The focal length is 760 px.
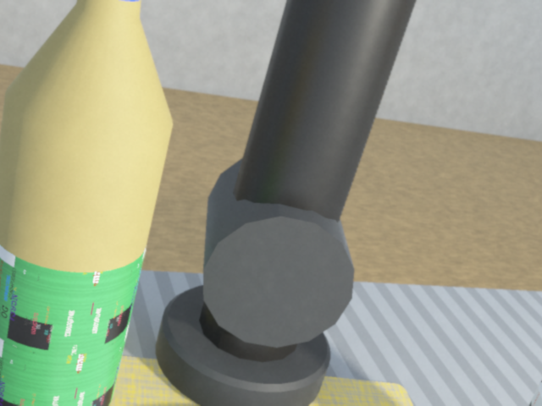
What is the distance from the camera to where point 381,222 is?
285.7 cm

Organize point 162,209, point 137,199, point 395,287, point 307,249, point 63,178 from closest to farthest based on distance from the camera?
1. point 63,178
2. point 137,199
3. point 307,249
4. point 395,287
5. point 162,209

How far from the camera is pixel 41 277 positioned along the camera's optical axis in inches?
15.87

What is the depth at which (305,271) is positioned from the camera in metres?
0.52

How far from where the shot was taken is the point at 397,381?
65.8 cm

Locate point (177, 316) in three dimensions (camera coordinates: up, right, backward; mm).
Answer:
(-90, -74, -597)

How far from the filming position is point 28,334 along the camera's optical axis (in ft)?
1.38

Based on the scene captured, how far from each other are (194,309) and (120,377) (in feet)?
0.26

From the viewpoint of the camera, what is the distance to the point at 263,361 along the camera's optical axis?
22.56 inches

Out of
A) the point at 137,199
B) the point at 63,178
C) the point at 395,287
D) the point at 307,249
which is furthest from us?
the point at 395,287

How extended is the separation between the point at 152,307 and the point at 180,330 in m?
0.09

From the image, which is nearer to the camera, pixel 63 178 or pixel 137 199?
pixel 63 178

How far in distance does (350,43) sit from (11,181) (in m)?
0.22

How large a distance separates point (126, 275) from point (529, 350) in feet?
1.62

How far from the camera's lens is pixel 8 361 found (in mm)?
430

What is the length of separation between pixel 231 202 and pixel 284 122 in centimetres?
8.0

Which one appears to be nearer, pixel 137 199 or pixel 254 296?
pixel 137 199

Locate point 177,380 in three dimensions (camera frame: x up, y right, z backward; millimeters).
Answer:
(-133, -70, -566)

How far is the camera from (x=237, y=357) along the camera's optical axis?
570 mm

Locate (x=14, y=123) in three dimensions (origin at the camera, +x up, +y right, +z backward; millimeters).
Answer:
(40, -128, -379)

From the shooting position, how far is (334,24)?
46.3cm

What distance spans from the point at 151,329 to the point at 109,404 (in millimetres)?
149
